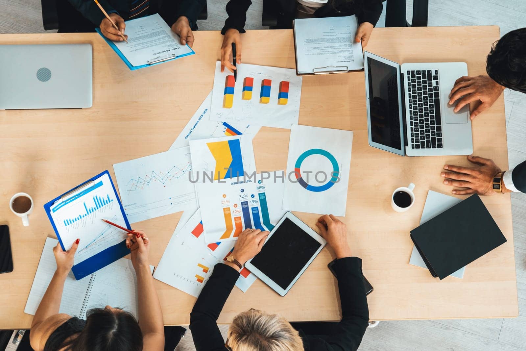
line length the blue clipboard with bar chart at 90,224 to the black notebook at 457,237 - 4.0 feet
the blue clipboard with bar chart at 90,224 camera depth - 5.0 feet
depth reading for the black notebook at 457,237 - 5.2 feet
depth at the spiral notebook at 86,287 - 5.1 feet
